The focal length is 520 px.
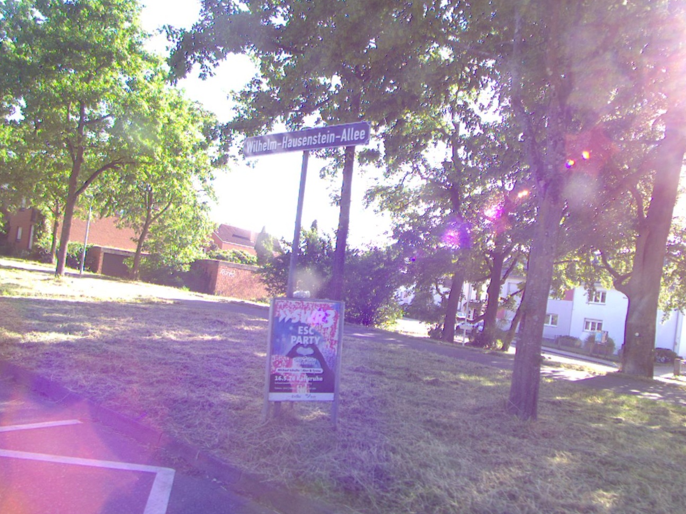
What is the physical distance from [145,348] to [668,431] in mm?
7744

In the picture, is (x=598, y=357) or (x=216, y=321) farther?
(x=598, y=357)

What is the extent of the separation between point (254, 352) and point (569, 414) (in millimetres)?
4986

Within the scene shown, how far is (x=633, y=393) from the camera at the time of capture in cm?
1123

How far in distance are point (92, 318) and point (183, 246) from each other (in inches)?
951

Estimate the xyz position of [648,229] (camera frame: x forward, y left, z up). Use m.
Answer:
(14.62, -8.69, 0.75)

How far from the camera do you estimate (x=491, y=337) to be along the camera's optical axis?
24008 millimetres

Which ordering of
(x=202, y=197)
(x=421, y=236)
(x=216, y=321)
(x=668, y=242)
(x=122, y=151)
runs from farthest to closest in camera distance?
(x=202, y=197)
(x=421, y=236)
(x=122, y=151)
(x=668, y=242)
(x=216, y=321)

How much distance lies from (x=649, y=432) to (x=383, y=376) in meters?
3.76

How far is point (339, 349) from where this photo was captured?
4.78 m

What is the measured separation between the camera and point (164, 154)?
19298 mm

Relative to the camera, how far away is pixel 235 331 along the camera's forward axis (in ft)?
40.3

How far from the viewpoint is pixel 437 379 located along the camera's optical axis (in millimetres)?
8660

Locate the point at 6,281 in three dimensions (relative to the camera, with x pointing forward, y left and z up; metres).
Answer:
(17.57, 10.92, -0.80)

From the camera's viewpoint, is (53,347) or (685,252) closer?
(53,347)

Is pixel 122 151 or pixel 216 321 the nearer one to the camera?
pixel 216 321

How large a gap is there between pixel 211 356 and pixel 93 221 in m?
35.3

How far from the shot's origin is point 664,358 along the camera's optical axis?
43.2 metres

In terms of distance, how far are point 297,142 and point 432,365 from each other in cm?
664

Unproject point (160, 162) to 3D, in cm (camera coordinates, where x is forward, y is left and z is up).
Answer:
(1959, 661, 328)

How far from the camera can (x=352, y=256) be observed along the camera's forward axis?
23999 mm

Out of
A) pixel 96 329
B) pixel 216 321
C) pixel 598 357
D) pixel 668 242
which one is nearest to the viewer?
pixel 96 329

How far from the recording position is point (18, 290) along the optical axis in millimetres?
15589
